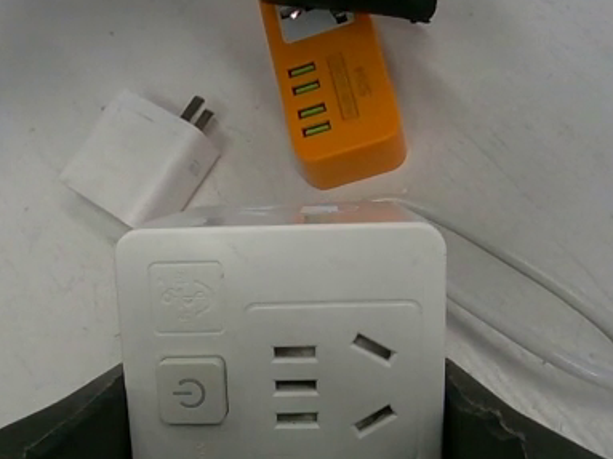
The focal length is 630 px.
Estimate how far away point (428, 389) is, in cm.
11.3
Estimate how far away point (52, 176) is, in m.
0.34
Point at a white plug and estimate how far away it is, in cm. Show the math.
Pixel: (144, 160)
Edges: (100, 119), (198, 184)
Apparent size = sqrt((198 - 100)^2 + (184 - 119)^2) = 118 px
Physical size ≈ 5.5 cm
Depth = focal length * physical size / apparent size = 630 * 5.5 / 118 = 29.4 cm
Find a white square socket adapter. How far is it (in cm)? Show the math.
Pixel: (282, 328)
Edges: (126, 371), (444, 363)
Apparent size = sqrt((444 - 126)^2 + (371 - 363)^2) = 318 px
Physical size ≈ 5.7 cm
Depth = focal length * physical size / apparent size = 630 * 5.7 / 318 = 11.3 cm
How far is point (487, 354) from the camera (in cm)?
26.7
